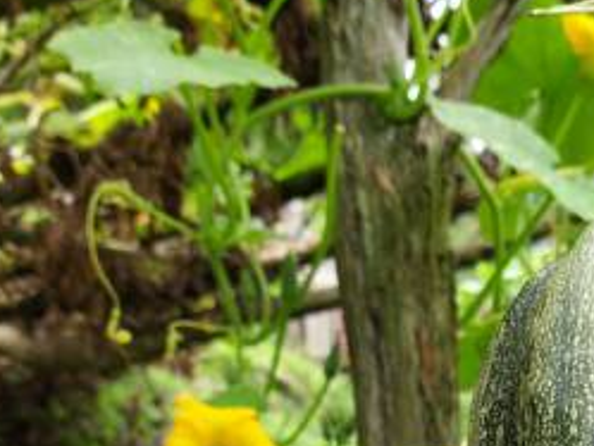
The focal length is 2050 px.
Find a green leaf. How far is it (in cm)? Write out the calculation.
Pixel: (156, 60)
Edges: (48, 44), (292, 79)
Size in the image = √((292 - 48)² + (79 - 44)²) = 246 px
True size ≈ 13.8 cm
Depth = focal length × true size / size in the image = 2050 × 13.8 / 246 = 115.0 cm
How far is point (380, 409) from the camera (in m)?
1.265
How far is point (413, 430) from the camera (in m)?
1.262
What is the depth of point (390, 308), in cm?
124.6
